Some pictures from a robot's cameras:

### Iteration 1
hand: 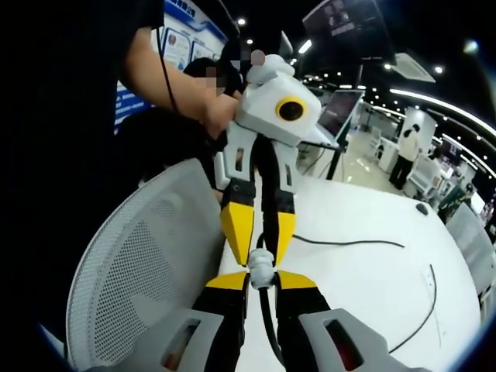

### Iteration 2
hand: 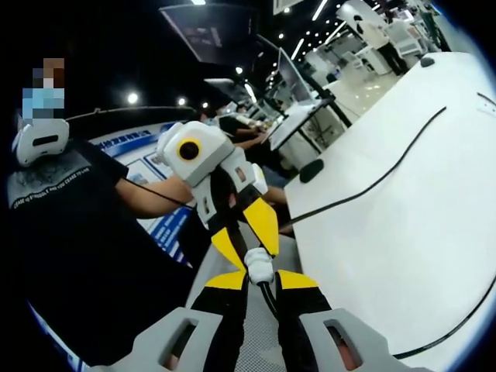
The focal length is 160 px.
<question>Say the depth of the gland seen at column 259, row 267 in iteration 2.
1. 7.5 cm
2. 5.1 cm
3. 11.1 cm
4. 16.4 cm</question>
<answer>3</answer>
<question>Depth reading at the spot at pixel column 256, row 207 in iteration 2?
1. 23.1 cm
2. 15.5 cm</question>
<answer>2</answer>
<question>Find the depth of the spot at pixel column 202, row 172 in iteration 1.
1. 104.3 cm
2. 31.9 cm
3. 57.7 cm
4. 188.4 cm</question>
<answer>2</answer>
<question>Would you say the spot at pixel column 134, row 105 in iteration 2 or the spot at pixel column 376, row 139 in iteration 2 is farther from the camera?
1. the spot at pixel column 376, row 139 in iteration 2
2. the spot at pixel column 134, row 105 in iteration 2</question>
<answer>2</answer>
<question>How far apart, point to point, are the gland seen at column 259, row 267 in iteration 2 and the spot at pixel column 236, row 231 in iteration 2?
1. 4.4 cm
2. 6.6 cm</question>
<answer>2</answer>
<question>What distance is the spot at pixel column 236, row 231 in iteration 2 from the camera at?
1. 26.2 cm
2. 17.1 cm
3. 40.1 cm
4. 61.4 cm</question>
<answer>2</answer>
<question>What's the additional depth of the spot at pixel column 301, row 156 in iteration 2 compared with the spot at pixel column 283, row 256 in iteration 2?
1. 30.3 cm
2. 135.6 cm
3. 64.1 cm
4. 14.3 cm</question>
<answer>2</answer>
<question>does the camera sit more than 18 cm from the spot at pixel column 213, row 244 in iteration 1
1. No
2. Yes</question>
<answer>2</answer>
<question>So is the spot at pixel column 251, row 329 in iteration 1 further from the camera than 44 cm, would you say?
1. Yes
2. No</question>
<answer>2</answer>
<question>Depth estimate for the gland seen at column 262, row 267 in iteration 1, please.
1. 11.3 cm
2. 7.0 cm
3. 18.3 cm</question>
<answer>1</answer>
